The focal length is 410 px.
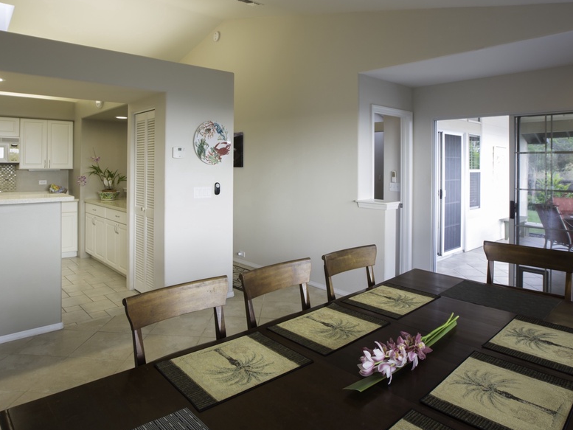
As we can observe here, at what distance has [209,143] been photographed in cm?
408

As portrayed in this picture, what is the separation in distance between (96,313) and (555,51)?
4.58m

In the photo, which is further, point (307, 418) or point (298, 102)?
point (298, 102)

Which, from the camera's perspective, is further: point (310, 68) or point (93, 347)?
point (310, 68)

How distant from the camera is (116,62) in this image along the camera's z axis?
350 centimetres

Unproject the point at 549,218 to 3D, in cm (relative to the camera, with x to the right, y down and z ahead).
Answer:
(249, 3, 385)

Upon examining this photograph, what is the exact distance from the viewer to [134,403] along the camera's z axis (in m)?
1.09

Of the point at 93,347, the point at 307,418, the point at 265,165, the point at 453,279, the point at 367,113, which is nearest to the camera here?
the point at 307,418

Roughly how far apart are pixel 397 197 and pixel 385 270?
1.27 meters

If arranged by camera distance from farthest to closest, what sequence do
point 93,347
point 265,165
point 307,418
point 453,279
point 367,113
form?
point 265,165 → point 367,113 → point 93,347 → point 453,279 → point 307,418

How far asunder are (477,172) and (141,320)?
6.57 meters

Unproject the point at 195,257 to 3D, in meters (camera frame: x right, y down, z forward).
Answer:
(-0.92, 0.43, 4.15)

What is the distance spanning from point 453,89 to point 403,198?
4.23 ft

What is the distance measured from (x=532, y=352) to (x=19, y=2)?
5311 millimetres

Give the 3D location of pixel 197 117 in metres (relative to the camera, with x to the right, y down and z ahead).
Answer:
(-0.88, -0.96, 4.01)

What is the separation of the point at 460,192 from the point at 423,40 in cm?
348

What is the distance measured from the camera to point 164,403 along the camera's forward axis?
1.10 m

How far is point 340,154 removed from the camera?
4.38 metres

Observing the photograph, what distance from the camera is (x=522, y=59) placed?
3441mm

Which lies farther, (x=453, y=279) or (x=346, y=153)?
(x=346, y=153)

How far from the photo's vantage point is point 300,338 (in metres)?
1.49

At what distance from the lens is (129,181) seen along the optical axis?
451cm

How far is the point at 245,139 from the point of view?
569 cm
